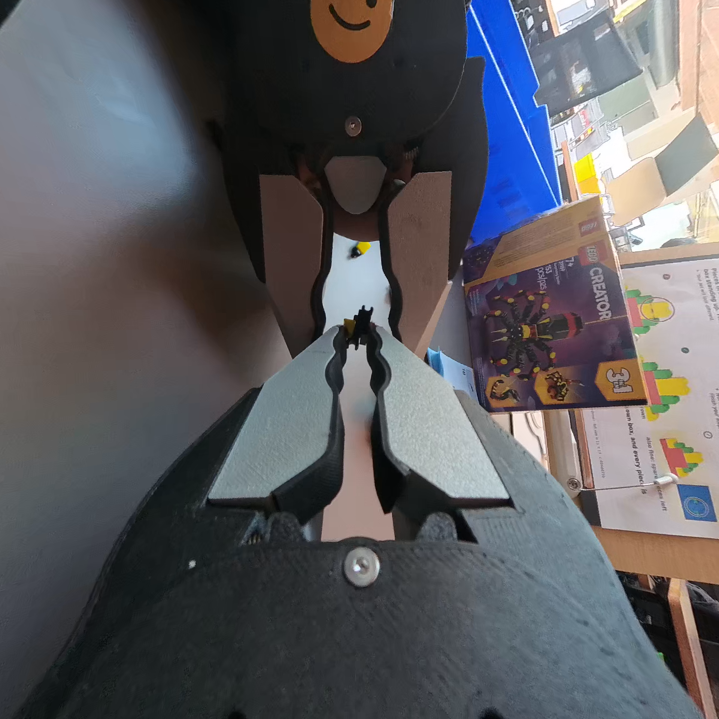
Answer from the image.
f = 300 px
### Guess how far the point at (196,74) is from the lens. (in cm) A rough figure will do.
around 16 cm

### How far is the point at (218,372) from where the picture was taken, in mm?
around 144 mm

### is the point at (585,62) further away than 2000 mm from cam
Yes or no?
no

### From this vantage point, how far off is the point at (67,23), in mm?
around 125 mm

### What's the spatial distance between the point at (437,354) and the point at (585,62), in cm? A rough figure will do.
around 161 cm

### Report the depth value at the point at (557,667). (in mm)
around 40 mm

